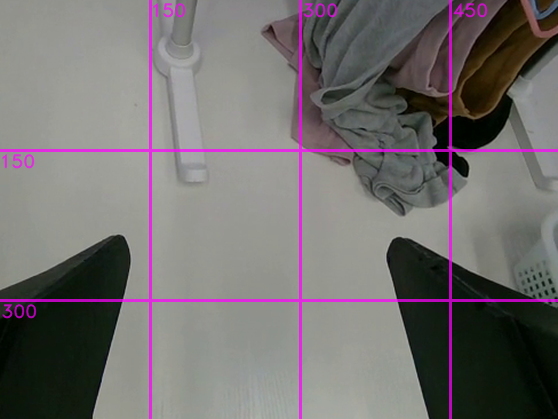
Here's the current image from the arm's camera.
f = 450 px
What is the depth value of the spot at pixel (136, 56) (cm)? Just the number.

57.4

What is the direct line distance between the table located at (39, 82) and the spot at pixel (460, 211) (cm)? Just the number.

56.6

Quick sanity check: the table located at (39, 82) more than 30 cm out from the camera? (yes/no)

Yes.

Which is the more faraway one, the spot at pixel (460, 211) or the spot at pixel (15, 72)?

spot at pixel (460, 211)

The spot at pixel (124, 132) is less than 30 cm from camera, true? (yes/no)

No.

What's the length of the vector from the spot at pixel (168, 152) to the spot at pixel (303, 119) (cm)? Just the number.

18.5

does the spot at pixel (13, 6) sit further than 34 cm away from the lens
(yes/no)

Yes.

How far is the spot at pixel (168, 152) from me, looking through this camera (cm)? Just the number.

53.5

